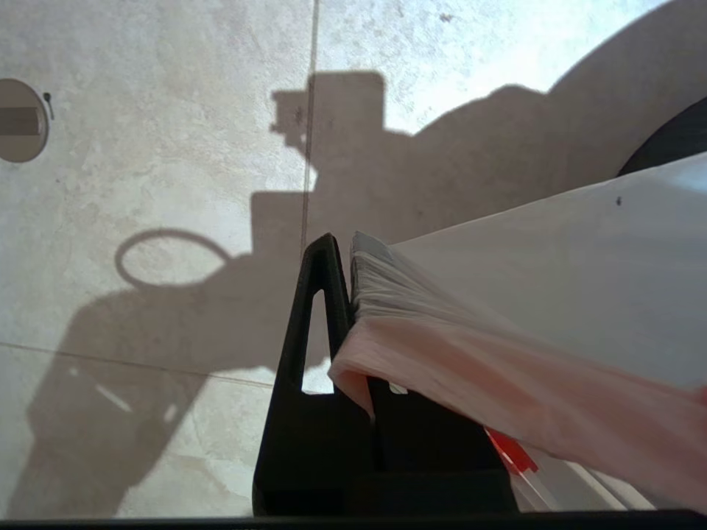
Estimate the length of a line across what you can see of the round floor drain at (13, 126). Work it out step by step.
Physical size ≈ 5.8 cm
Opposite edges: (13, 79), (13, 161)
Apparent size = 161 - 79 = 82 px
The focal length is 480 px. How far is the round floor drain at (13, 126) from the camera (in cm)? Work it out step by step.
Distance from the camera = focal length * physical size / apparent size = 480 * 5.8 / 82 = 34.0 cm
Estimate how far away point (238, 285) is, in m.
0.343
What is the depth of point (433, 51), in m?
0.276
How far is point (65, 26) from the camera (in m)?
0.322
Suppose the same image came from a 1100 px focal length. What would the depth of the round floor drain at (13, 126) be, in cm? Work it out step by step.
Distance from the camera = focal length * physical size / apparent size = 1100 * 5.8 / 82 = 77.8 cm
